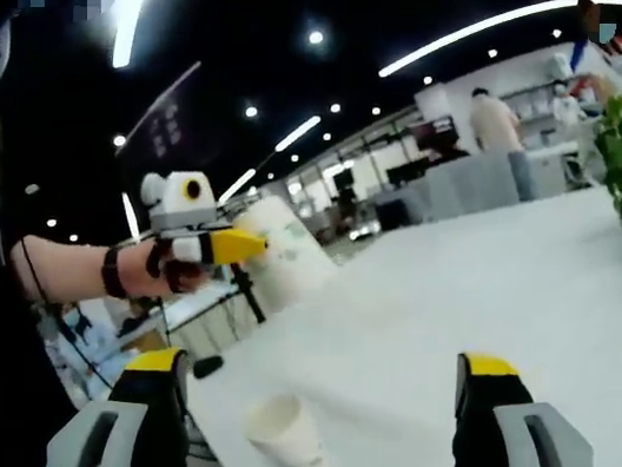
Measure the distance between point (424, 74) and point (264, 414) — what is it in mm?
5416

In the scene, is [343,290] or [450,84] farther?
[450,84]

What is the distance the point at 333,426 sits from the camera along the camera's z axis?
0.888ft

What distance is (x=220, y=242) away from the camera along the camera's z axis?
0.193m

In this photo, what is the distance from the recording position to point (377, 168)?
517.8 centimetres

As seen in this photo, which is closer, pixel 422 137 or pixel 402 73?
pixel 422 137

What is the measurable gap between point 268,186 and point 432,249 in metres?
5.069

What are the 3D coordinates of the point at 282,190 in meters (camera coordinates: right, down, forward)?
(-0.643, -0.961, 5.516)

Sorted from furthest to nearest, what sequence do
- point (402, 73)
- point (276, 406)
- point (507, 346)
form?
point (402, 73)
point (507, 346)
point (276, 406)

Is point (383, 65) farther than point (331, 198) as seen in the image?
No

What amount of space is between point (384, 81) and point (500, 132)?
2.933m

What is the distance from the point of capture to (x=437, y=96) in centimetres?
402.7

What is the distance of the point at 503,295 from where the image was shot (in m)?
0.364

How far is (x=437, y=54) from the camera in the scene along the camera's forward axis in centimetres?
326.3

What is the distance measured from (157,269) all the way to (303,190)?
5327 millimetres

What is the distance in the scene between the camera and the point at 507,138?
1.602 meters

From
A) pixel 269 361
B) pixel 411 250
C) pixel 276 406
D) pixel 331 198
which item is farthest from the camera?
pixel 331 198

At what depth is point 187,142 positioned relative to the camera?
2.217 ft

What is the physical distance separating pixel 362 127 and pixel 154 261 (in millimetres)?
5604

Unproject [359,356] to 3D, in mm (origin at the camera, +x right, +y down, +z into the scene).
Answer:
(89, 227, 417)

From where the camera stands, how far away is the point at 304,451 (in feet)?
0.598

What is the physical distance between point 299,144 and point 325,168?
31.57 inches

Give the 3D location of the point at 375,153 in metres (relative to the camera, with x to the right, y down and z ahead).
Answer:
(1.387, -1.747, 5.158)
